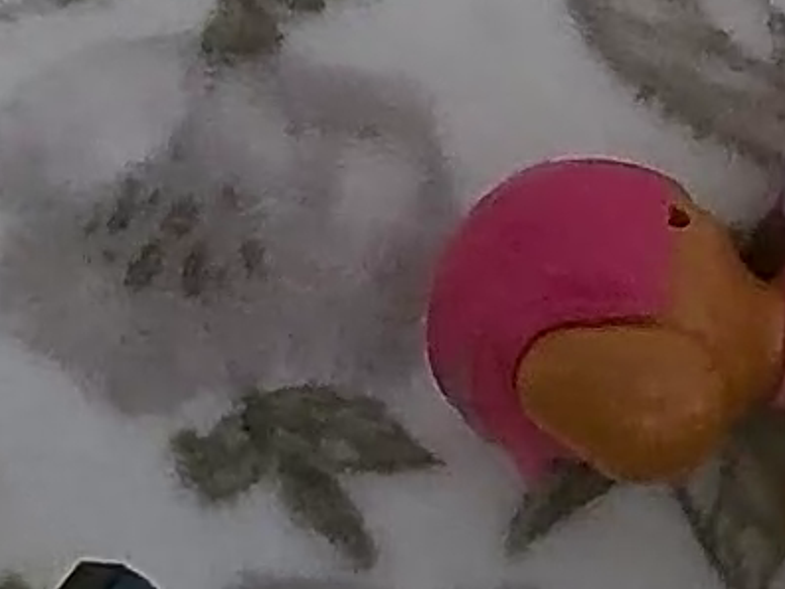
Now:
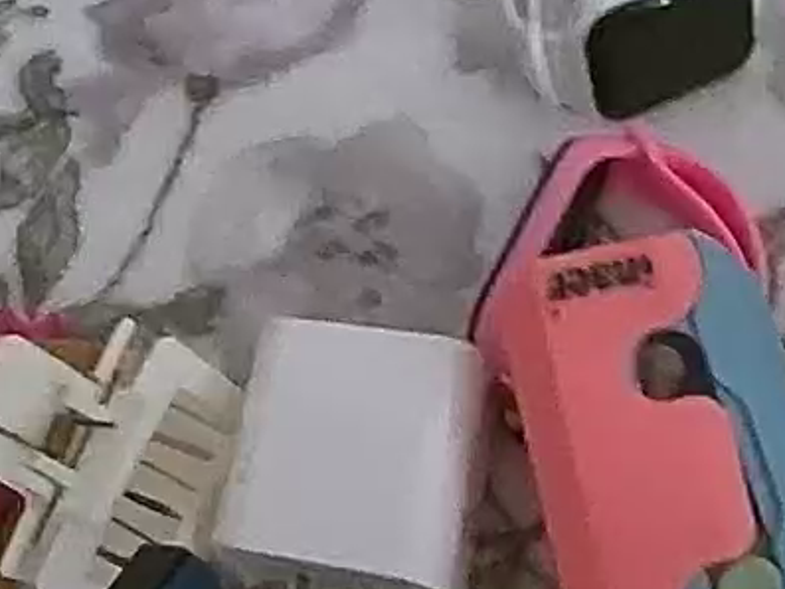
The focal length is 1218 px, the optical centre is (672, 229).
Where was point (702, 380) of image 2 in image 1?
out of view
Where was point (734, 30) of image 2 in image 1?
out of view
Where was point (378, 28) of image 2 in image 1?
out of view
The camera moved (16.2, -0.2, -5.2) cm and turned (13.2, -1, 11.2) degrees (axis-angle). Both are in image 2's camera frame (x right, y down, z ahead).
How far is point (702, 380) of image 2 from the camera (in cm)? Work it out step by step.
In image 1: out of view, so can't triangulate
Depth ≈ 18.5 cm
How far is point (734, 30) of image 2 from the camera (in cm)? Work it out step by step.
In image 1: out of view, so can't triangulate
Depth ≈ 24.0 cm
